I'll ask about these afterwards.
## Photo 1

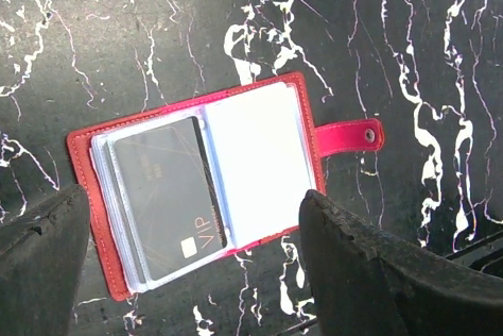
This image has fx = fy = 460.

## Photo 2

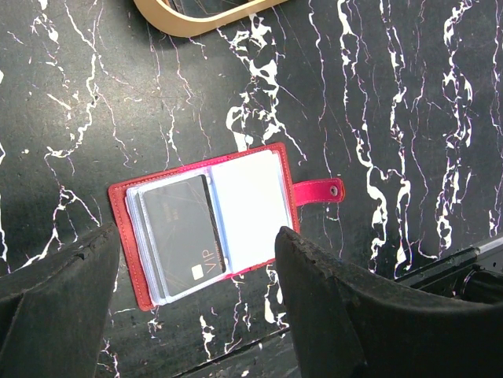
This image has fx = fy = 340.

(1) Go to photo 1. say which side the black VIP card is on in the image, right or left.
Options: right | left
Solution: left
